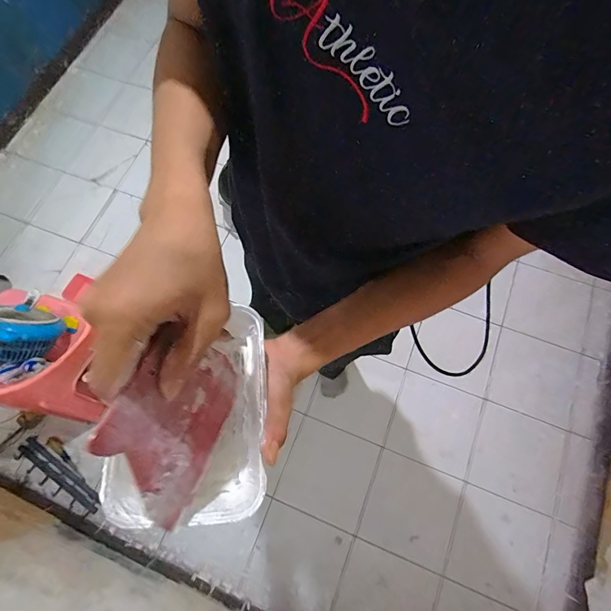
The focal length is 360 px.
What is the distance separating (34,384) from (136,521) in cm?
108.8

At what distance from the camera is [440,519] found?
4.017 feet

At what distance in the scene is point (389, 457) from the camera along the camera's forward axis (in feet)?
4.32

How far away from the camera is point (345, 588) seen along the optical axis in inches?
44.79

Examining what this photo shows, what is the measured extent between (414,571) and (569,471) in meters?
0.62

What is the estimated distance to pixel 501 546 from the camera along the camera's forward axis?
3.798ft

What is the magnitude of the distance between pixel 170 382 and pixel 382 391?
125.5 cm

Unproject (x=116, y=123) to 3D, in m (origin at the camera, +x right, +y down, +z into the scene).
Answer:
(-0.961, -0.926, 1.826)

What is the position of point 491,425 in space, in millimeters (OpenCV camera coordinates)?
(707, 454, 1363)

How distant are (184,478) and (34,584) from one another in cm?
97.9

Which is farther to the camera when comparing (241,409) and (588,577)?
(588,577)

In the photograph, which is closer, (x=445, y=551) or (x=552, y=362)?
(x=445, y=551)

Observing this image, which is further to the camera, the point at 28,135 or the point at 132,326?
the point at 28,135

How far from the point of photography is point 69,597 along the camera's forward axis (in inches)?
34.00

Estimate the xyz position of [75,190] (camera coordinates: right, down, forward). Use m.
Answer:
(-1.091, -0.546, 1.701)

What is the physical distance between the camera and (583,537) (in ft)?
3.59

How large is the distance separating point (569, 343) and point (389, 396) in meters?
0.76

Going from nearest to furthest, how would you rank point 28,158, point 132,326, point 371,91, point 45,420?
point 132,326 < point 371,91 < point 45,420 < point 28,158

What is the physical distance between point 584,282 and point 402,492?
3.499 feet

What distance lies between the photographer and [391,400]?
1375 mm

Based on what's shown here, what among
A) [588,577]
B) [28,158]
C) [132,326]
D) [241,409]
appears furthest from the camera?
[28,158]

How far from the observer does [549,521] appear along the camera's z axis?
1.15m

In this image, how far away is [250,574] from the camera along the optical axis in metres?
1.22
